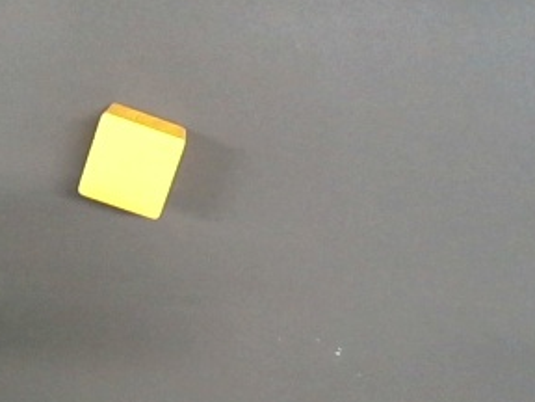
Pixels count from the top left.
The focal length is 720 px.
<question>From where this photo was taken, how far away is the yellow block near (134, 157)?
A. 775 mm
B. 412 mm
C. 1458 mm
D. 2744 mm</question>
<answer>B.</answer>
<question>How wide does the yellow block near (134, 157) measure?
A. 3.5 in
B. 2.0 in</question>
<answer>B.</answer>
